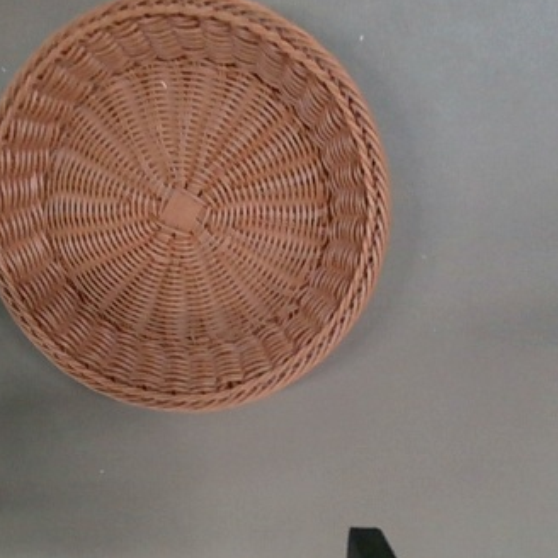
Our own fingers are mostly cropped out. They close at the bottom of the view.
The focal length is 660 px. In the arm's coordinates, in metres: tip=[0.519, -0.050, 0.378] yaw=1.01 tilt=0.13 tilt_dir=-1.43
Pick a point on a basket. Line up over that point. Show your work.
Basket: at (182, 181)
Spot straight below the gripper: (236, 279)
Error right in the image ~ -0.041 m
Error up in the image ~ 0.075 m
Image right, in the arm's axes = (cos(yaw), sin(yaw)) = (cos(1.01), sin(1.01)) = (0.532, 0.847)
Image up, in the arm's axes = (-sin(yaw), cos(yaw)) = (-0.847, 0.532)
Move = error right * image right + error up * image up = -0.041 * (0.532, 0.847) + 0.075 * (-0.847, 0.532) = (-0.085, 0.005) m
Target = tip + move = (0.519, -0.050) + (-0.085, 0.005) = (0.434, -0.045) m
Length of the move = sqrt((-0.085)**2 + 0.005**2) = 0.085 m
Lined up already (within 0.02 m)? 0.085 >= 0.02, so no
